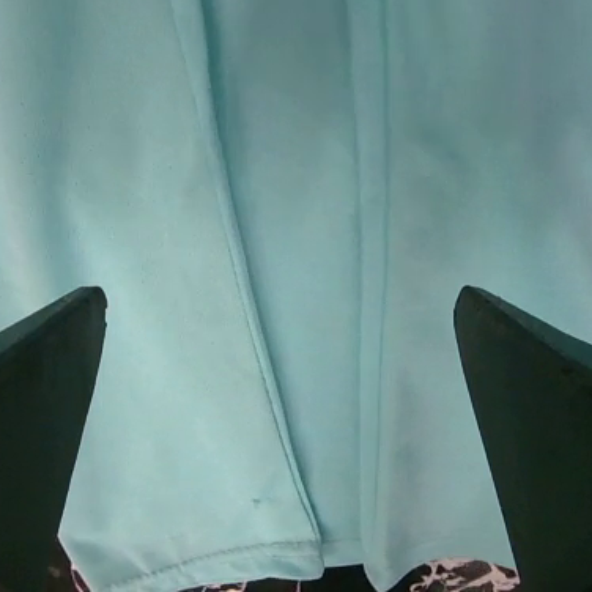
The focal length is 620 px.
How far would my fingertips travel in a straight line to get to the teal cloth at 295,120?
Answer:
55 millimeters
